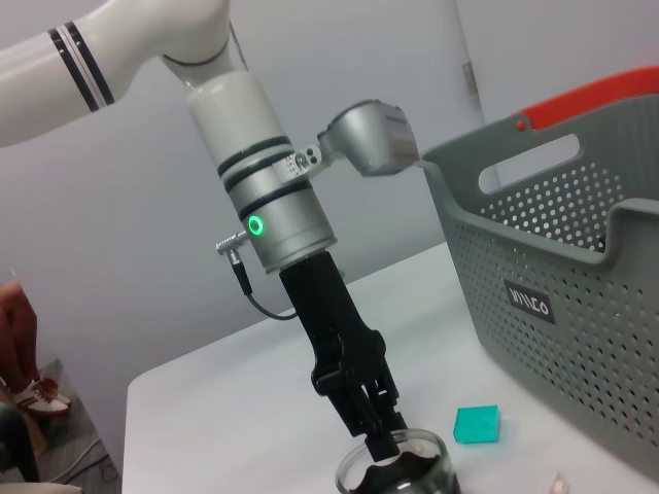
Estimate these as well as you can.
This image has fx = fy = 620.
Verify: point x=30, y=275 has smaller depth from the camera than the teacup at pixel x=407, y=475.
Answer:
no
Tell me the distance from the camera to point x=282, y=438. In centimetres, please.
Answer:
59 centimeters
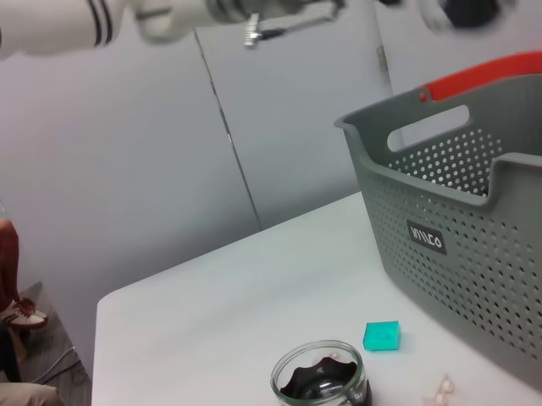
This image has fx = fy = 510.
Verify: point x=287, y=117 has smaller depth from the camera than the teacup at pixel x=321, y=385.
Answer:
no
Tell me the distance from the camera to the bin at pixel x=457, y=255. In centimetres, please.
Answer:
41 centimeters
